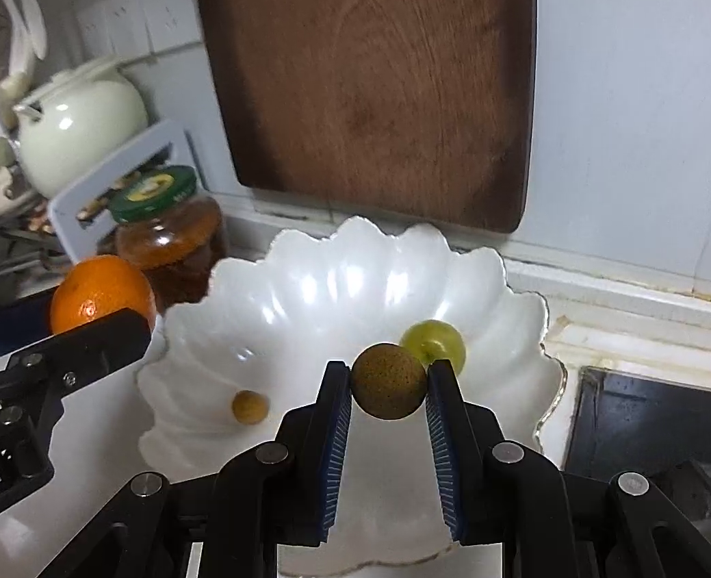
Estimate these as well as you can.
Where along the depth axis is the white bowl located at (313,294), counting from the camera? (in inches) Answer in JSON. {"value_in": 14.3}
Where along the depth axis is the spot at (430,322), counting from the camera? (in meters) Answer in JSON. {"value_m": 0.287}
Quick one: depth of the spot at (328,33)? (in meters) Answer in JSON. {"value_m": 0.248}
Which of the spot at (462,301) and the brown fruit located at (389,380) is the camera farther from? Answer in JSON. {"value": "spot at (462,301)"}
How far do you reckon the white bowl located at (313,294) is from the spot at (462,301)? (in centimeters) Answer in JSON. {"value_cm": 12.7}
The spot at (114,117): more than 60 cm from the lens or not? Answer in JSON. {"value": false}
